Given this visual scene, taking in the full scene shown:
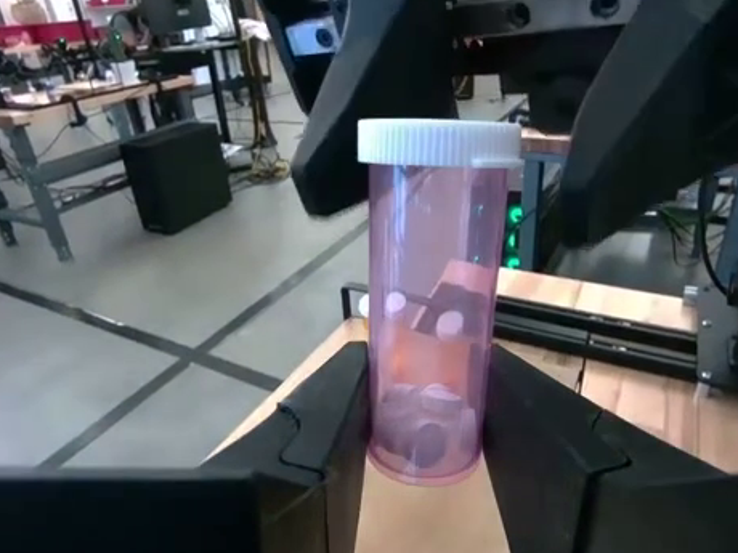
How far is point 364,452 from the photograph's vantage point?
94mm

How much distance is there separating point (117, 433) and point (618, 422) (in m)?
1.951

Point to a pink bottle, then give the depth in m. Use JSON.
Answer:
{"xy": [429, 290], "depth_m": 0.087}

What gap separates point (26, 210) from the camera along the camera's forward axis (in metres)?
3.127

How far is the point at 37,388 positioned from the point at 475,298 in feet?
7.642

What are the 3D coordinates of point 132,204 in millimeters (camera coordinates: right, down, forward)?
(-1657, -507, 3676)

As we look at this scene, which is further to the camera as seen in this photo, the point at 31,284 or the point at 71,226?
the point at 71,226

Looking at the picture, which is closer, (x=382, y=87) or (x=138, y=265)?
(x=382, y=87)

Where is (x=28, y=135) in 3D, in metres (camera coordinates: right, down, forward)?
(-1.849, -0.767, 2.846)

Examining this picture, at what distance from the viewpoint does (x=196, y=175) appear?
3.234 m

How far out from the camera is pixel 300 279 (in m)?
2.582

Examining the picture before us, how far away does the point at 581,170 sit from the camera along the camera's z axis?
0.286 feet

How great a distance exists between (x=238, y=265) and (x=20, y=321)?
1.019 meters

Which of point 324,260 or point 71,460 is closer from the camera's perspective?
point 71,460

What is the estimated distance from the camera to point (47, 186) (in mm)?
3025

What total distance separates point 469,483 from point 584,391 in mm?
318

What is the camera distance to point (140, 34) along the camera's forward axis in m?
3.466

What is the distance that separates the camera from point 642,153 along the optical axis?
0.283 feet
